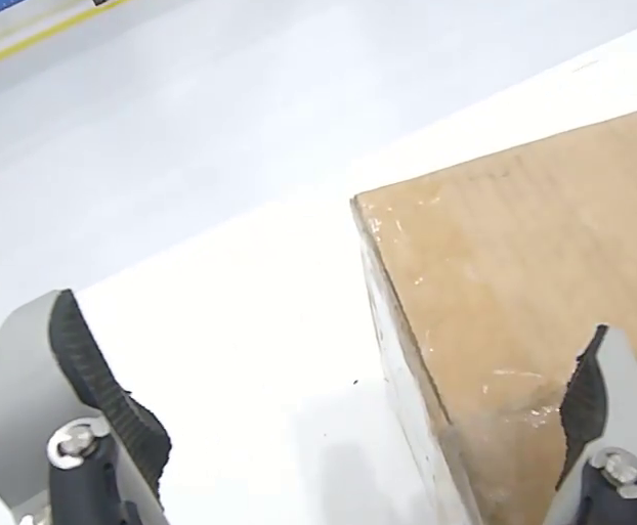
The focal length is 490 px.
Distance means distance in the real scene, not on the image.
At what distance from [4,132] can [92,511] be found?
2.183 m

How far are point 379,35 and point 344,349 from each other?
5.567 ft

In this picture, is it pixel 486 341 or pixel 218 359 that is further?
pixel 218 359

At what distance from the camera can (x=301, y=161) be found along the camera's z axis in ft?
4.741

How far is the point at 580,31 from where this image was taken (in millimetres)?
1594

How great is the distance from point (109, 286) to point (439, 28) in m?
1.686

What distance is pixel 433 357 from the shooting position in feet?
0.480

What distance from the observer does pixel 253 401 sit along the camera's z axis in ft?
1.060

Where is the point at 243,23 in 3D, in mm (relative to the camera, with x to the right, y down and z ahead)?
(-297, -948, 2032)

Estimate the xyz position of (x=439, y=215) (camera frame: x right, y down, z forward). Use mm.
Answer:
(45, -17, 183)

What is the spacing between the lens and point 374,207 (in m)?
0.190

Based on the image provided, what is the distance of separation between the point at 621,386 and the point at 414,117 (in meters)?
1.471

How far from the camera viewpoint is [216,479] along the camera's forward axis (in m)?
0.295

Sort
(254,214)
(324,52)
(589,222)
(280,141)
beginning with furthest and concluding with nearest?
(324,52), (280,141), (254,214), (589,222)

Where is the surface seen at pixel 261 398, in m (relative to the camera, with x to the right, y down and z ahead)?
(-0.038, 0.091, 0.323)

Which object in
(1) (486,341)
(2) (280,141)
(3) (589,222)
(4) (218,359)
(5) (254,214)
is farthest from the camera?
(2) (280,141)

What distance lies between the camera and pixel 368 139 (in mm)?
1452

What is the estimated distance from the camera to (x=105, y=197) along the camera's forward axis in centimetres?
151.8

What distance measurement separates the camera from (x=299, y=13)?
1.988 meters

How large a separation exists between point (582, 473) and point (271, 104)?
166.6 cm

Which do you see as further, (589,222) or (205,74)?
(205,74)

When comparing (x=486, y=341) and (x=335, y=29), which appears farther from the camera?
(x=335, y=29)

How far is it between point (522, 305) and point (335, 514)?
0.612 ft
